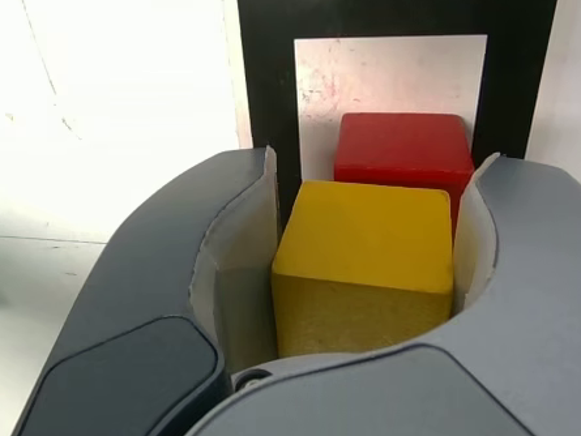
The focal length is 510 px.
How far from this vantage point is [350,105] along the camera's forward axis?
0.179m

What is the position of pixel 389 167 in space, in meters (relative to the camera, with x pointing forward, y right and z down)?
(0.148, 0.029, -0.015)

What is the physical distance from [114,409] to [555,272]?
63 millimetres

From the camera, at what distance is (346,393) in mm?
59

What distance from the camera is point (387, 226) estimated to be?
0.406 ft

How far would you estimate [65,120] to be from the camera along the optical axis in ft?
0.658

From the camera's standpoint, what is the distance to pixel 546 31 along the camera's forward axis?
0.156m

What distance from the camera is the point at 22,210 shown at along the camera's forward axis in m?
0.232

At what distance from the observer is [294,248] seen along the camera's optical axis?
0.394ft

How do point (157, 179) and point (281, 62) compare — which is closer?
point (281, 62)

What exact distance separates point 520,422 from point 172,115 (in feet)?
0.541

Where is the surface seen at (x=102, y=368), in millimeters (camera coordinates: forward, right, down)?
(69, -26, 21)

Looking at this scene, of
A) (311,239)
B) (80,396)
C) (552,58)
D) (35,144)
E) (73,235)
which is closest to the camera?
(80,396)

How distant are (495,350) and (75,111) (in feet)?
0.602

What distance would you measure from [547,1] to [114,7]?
139mm

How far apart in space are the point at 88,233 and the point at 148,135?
0.213 feet

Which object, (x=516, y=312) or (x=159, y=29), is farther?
(x=159, y=29)

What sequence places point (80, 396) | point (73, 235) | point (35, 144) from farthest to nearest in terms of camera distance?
point (73, 235)
point (35, 144)
point (80, 396)

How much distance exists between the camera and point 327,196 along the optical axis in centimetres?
13.4

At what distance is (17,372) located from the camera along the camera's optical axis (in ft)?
1.017

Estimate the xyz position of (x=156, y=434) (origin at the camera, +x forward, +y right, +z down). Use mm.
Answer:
(61, -16, 26)

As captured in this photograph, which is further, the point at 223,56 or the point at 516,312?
the point at 223,56

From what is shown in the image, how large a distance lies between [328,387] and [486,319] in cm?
2.3
